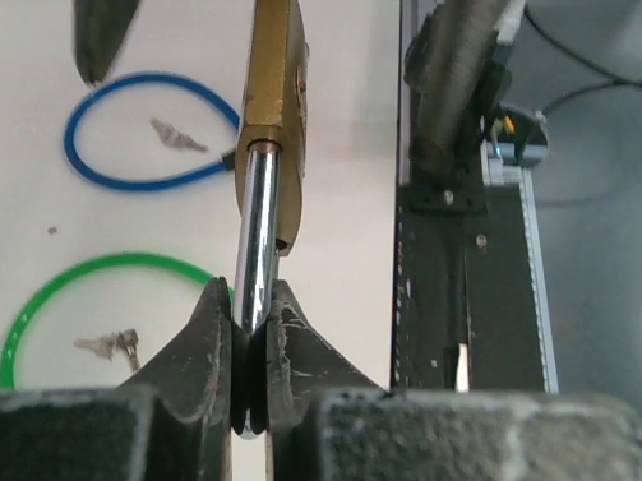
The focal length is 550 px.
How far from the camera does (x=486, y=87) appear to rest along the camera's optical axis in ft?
1.63

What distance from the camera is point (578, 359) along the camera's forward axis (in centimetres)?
48.1

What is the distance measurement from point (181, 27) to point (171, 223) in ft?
1.03

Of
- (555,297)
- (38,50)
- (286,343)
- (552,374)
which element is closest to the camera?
(286,343)

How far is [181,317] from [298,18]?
1.303ft

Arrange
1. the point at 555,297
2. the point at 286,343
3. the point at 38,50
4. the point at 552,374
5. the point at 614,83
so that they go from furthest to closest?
the point at 38,50, the point at 614,83, the point at 555,297, the point at 552,374, the point at 286,343

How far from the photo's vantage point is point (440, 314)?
0.50 meters

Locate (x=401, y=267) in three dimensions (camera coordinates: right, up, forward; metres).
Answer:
(0.073, -0.025, 0.527)

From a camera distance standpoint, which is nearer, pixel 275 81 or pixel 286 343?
pixel 286 343

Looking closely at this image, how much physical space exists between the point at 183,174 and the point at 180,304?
15.4 cm

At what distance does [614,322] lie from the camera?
19.59 inches

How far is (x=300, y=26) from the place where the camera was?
0.15 metres

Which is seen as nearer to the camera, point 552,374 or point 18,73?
point 552,374

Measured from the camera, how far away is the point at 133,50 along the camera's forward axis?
27.34 inches

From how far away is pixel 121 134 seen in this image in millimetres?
619

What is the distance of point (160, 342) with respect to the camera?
49.0cm

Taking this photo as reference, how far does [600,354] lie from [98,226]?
1.577 feet

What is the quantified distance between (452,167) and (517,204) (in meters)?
0.07

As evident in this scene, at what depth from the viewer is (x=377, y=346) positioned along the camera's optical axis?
1.604ft

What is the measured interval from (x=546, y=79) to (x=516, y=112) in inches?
2.92

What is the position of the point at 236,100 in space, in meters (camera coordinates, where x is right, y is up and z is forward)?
(-0.101, 0.167, 0.642)

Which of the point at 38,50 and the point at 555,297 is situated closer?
the point at 555,297

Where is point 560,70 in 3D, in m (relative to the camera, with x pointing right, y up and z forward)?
(0.273, 0.195, 0.656)
